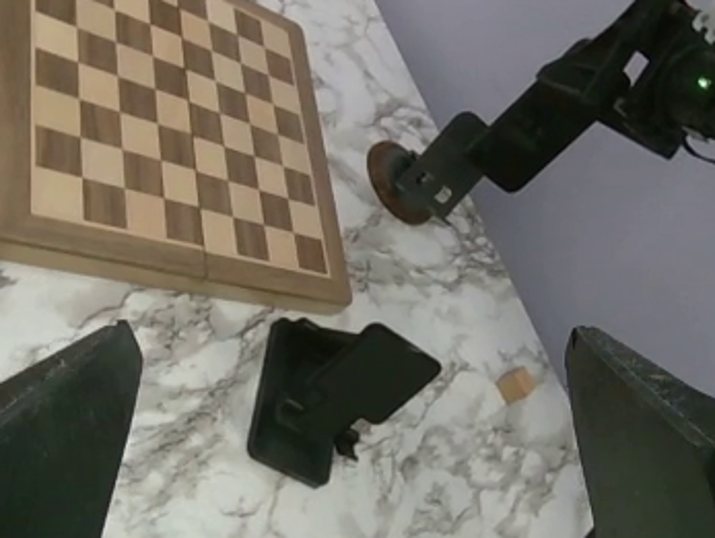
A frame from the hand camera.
| more distant: the spot at <31, 64> or the spot at <297, 180> | spot at <297, 180> |
| more distant: the spot at <27, 415> or the spot at <217, 174> | spot at <217, 174> |
| more distant: the spot at <353, 501> or the spot at <83, 491> | spot at <353, 501> |
| lens-to-spot at <547, 312> distance (centimeters) | 92.2 |
| real distance the spot at <31, 64> to the spot at <297, 180> (centimeters) | 22.3 |
